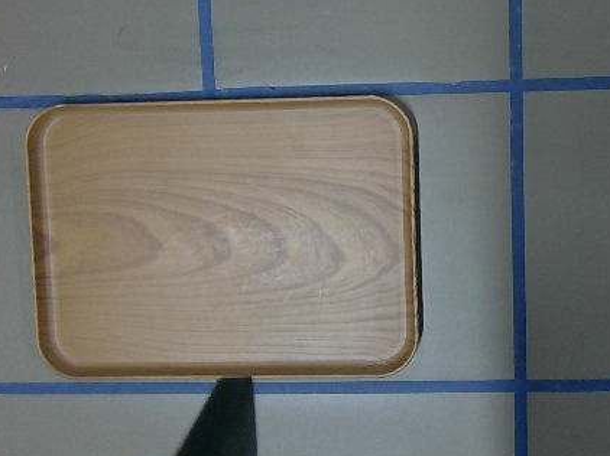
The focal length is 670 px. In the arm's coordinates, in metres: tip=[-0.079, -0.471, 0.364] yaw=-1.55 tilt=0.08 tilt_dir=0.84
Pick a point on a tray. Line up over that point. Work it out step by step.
Tray: at (217, 238)
Where the gripper would land: (445, 198)
Offset right in the image ≈ -0.183 m
Offset up in the image ≈ -0.032 m
Image right, in the arm's axes = (cos(yaw), sin(yaw)) = (cos(-1.55), sin(-1.55)) = (0.021, -1.000)
Image up, in the arm's axes = (-sin(yaw), cos(yaw)) = (1.000, 0.021)
Move = offset right · image right + offset up · image up = -0.183 · (0.021, -1.000) + (-0.032) · (1.000, 0.021) = (-0.036, 0.182) m
New position = tip + move = (-0.079, -0.471) + (-0.036, 0.182) = (-0.115, -0.289) m
Distance to move = √((-0.036)² + 0.182²) = 0.186 m
Lined up before the move (within 0.02 m)? 0.186 ≥ 0.02, so no
